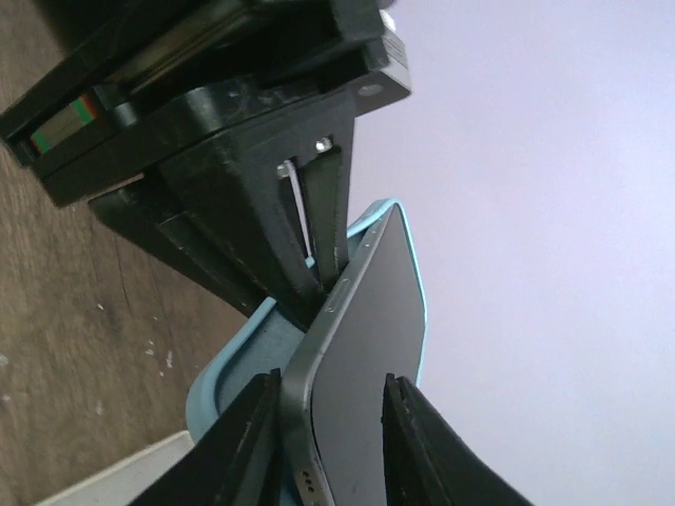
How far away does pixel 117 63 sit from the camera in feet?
0.28

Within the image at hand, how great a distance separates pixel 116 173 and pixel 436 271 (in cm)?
46.3

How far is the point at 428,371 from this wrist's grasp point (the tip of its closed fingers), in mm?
466

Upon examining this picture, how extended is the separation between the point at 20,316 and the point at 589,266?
0.51m

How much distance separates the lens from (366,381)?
112 millimetres

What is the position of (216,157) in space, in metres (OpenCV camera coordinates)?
(-0.024, -0.019, 0.082)

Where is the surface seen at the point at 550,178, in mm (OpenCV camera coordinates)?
(236, -82, 450)

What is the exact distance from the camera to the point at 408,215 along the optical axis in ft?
1.76

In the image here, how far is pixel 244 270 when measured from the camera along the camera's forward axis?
0.11m

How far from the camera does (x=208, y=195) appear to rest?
9.0cm

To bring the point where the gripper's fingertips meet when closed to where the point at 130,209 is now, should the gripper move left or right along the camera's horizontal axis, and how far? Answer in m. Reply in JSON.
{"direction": "left", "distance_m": 0.053}

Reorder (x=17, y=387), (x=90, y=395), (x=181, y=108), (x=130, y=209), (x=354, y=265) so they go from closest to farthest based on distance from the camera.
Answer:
(x=181, y=108), (x=130, y=209), (x=354, y=265), (x=17, y=387), (x=90, y=395)

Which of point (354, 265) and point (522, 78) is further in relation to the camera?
point (522, 78)

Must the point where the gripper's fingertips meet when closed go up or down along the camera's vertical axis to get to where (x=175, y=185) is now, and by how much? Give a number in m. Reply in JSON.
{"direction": "up", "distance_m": 0.049}

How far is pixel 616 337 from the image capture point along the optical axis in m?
0.42

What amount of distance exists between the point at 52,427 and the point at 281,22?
31.1cm

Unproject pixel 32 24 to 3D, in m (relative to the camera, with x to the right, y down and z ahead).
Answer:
(-0.290, -0.218, 0.390)

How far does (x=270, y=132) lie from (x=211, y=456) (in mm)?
65

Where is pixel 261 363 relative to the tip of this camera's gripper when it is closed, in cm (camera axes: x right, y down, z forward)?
(-2.1, -0.6, 1.2)

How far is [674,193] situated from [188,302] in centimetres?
48.7

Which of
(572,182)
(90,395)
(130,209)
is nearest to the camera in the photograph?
(130,209)

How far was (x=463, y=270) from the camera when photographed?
503 millimetres

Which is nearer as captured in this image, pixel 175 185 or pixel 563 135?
pixel 175 185

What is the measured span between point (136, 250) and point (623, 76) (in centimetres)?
51.0

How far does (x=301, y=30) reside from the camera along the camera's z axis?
0.09m

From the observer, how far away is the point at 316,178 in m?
0.13

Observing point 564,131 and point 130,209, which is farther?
point 564,131
